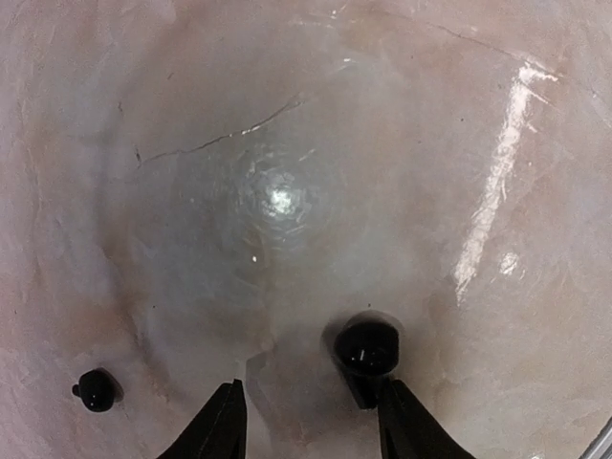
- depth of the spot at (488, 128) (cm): 7.6
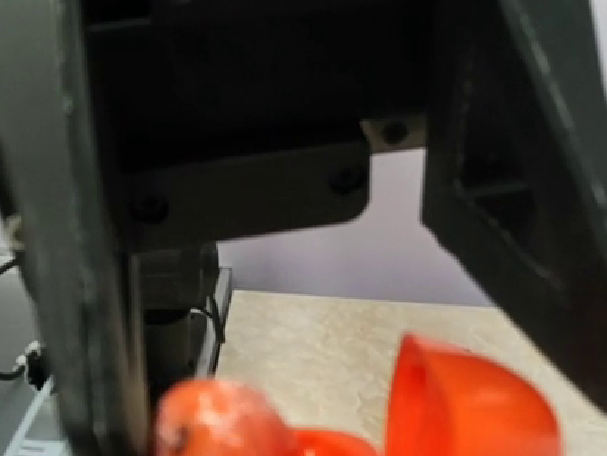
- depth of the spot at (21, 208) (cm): 7.8
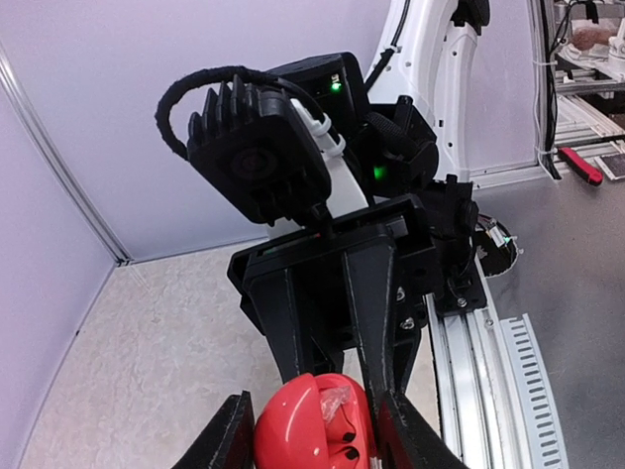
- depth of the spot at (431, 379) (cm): 36.4
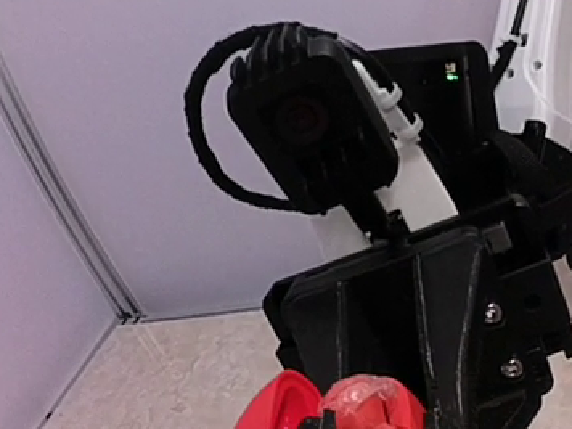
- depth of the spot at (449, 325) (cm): 13.9
